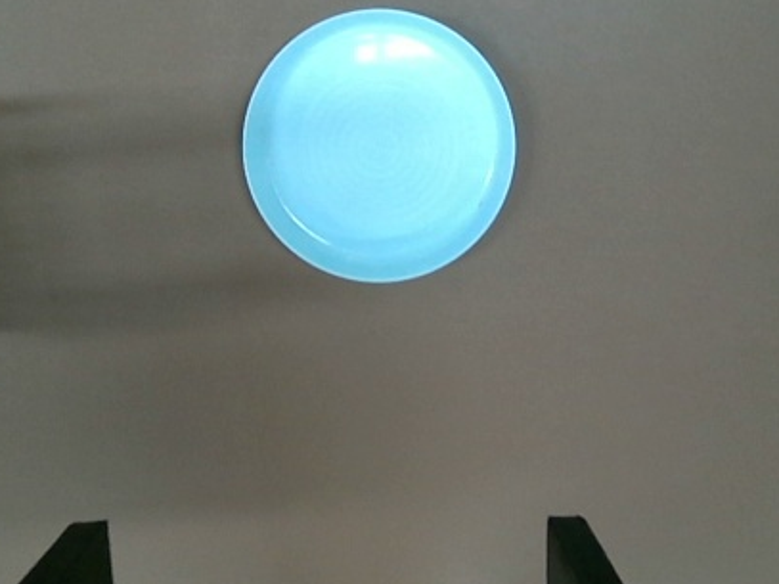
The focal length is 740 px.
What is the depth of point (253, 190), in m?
0.517
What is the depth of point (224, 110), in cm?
51.5
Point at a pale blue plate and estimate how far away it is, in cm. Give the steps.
Pixel: (379, 121)
Edge pixels: (378, 10), (378, 280)
Size in the image = 280 - 10 = 270 px
True size ~ 18.7 cm
Distance from the camera = focal length * true size / size in the image = 740 * 18.7 / 270 = 51.3 cm
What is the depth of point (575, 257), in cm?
54.3
